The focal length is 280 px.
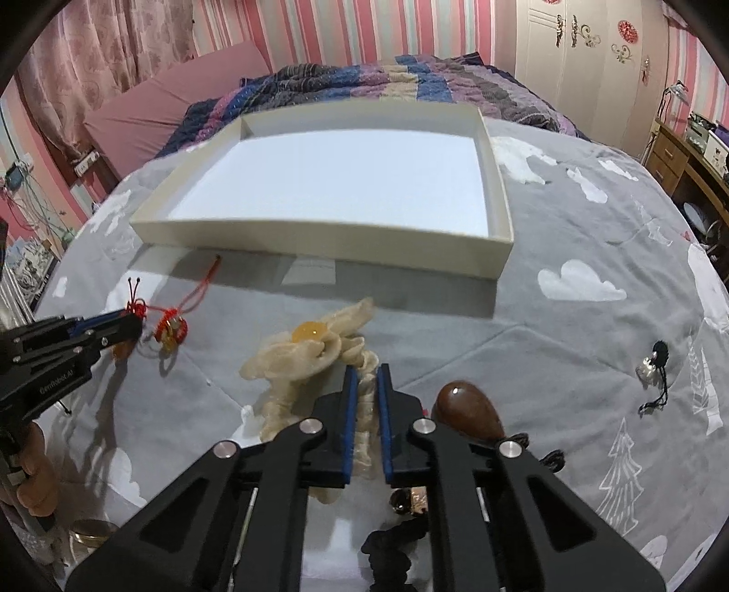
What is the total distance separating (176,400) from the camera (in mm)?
136

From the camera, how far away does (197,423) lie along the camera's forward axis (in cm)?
12.8

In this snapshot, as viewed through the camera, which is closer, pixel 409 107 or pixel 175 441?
pixel 175 441

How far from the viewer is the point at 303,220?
0.157 m

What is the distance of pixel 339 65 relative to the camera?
2000 mm

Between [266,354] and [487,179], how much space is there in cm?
22.1

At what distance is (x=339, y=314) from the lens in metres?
0.131

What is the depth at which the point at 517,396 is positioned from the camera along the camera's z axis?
4.82 inches

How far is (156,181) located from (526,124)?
1081mm

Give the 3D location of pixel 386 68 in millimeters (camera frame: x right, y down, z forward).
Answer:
(143, -1560, 1418)

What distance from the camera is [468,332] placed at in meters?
0.146

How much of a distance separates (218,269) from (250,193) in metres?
0.096

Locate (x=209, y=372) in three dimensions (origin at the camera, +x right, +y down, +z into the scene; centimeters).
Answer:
(-9.3, 4.4, 14.6)

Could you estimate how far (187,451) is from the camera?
0.388 ft

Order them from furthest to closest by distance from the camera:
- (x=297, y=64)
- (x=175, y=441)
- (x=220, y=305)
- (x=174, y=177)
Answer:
(x=297, y=64)
(x=174, y=177)
(x=220, y=305)
(x=175, y=441)

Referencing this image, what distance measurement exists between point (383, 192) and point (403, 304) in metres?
0.110

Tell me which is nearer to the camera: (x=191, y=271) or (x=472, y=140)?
(x=191, y=271)

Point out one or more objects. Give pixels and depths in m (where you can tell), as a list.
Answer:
- brown teardrop pendant (469, 410): 0.116 m
- cream scrunchie (310, 353): 0.115 m
- striped quilt (387, 73): 1.216 m
- black scrunchie (397, 547)
